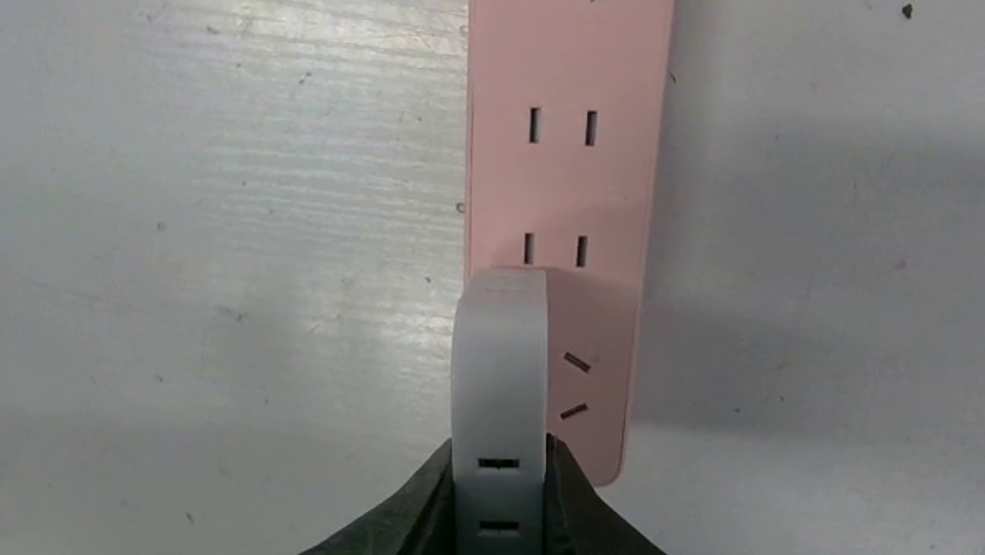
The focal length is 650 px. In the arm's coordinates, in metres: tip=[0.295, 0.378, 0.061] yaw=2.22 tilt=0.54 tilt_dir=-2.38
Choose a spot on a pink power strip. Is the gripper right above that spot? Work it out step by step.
Pink power strip: pixel (568, 81)
Going straight down, the gripper lands at: (504, 455)
Error right in the image ≈ 0.012 m
Error up in the image ≈ 0.081 m
Image right, in the arm's axes = (cos(yaw), sin(yaw)) = (cos(2.22), sin(2.22)) = (-0.605, 0.797)
Image up, in the arm's axes = (-sin(yaw), cos(yaw)) = (-0.797, -0.605)
Move = error right × image right + error up × image up = 0.012 × (-0.605, 0.797) + 0.081 × (-0.797, -0.605) = (-0.072, -0.039) m
Target = tip + move = (0.295, 0.378) + (-0.072, -0.039) = (0.223, 0.339) m
Length of the move = √((-0.072)² + (-0.039)²) = 0.082 m
Lined up (within 0.02 m)? 0.082 ≥ 0.02, so no
